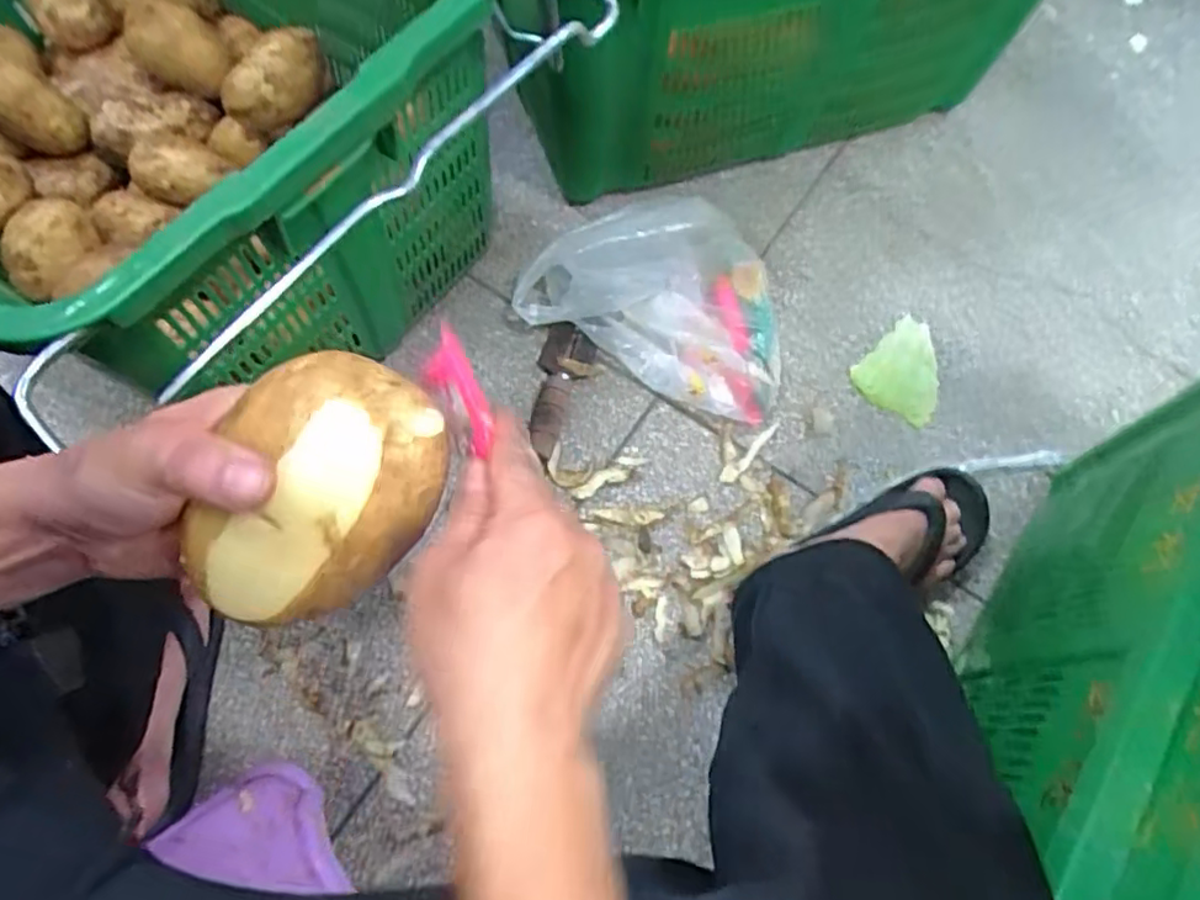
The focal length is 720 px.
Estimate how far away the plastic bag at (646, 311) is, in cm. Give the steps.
Endpoints: (524, 270), (774, 402)
True size ~ 33.3 cm
Apparent size = sqrt((774 - 524)**2 + (402 - 270)**2) = 283 px
Depth = focal length * true size / apparent size = 720 * 33.3 / 283 = 84.7 cm
